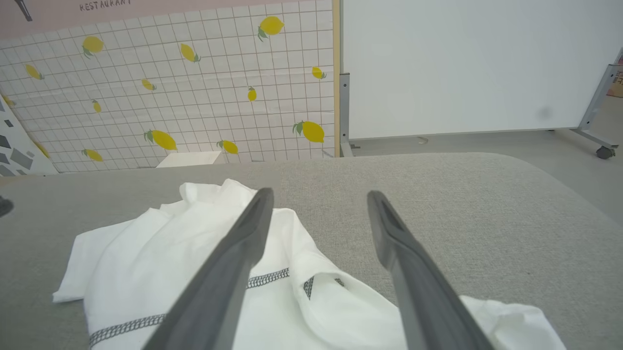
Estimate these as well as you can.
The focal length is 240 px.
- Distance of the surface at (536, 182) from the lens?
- Roughly 350 mm from the viewpoint.
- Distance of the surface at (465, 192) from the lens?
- Roughly 328 mm from the viewpoint.
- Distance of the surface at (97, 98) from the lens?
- Roughly 850 mm from the viewpoint.
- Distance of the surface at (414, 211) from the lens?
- Roughly 297 mm from the viewpoint.
